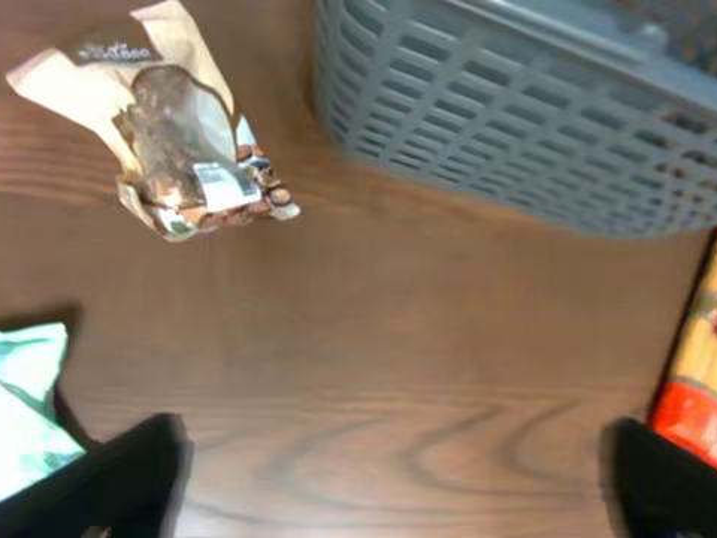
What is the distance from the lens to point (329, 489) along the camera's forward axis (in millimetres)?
400

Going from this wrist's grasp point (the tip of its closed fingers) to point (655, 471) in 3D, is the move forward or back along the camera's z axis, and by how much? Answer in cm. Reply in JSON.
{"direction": "back", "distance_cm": 2.3}

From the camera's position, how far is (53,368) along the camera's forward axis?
35.1cm

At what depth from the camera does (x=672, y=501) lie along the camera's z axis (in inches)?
2.68

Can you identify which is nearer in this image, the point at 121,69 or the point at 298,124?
the point at 121,69

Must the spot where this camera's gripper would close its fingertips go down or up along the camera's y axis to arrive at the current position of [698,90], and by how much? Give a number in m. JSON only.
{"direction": "up", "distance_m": 0.113}

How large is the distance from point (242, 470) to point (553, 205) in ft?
1.14

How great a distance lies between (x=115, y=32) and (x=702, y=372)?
0.64 m

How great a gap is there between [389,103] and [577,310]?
0.990 ft

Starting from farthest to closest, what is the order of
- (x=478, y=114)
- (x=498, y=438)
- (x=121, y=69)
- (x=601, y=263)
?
1. (x=601, y=263)
2. (x=498, y=438)
3. (x=121, y=69)
4. (x=478, y=114)

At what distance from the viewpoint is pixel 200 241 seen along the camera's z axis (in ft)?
1.37

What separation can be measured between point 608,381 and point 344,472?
0.913ft

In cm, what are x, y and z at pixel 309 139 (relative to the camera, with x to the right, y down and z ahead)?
(-4.4, -12.0, 45.5)

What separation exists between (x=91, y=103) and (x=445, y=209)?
0.31 m

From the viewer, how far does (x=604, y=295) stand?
48.9 cm

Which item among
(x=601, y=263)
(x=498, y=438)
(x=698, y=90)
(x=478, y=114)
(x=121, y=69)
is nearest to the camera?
(x=698, y=90)

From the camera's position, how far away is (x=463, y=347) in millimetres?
447

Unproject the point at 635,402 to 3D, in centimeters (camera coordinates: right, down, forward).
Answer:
(28.3, 13.7, 47.3)

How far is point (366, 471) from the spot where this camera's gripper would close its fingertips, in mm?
342

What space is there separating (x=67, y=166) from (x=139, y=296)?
0.398 feet

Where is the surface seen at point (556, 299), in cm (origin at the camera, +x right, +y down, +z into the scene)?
(20.0, 3.1, 47.7)

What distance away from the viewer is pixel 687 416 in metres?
0.45

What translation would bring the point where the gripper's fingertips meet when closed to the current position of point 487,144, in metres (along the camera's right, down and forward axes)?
(0.085, -0.121, 0.239)

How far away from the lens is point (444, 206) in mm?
470

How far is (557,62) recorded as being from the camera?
21.8cm

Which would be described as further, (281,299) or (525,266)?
(525,266)

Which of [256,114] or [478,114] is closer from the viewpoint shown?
[478,114]
